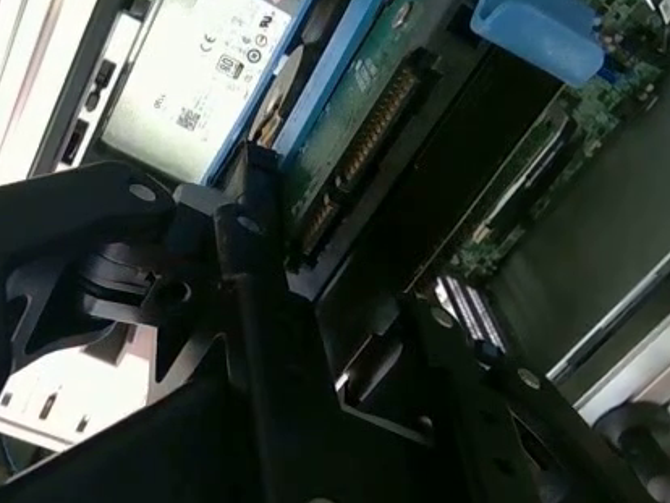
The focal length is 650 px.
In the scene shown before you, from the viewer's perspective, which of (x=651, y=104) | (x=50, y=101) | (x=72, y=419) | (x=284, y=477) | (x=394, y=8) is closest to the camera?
(x=284, y=477)

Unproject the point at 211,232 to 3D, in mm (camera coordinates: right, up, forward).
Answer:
(-23, 4, 118)

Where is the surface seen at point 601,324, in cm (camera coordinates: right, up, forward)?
(16.0, -4.4, 40.6)

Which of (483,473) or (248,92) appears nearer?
(483,473)

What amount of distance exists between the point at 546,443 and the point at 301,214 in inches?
2.41

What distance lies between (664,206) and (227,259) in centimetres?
37.5

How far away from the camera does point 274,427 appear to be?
0.07m

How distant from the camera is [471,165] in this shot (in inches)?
4.76

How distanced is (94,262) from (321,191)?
4.7 centimetres

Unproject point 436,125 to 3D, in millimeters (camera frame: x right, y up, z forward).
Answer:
(18, 23, 118)

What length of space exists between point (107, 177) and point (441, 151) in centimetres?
6.0

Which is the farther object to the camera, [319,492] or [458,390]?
[458,390]

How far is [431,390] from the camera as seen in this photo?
0.10m

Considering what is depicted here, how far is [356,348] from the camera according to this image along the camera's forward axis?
0.13m

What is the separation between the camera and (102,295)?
103 mm

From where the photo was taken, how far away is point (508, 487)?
0.08m

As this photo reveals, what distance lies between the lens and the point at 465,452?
0.285ft

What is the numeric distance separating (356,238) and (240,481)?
2.53 inches

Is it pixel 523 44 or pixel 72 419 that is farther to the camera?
pixel 72 419

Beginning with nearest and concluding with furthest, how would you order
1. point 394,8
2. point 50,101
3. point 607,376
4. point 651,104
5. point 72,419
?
point 394,8, point 50,101, point 607,376, point 651,104, point 72,419

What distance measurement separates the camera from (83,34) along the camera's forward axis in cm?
28.3

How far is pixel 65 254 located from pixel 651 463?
0.70 meters

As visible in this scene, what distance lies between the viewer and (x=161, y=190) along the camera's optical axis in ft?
0.36
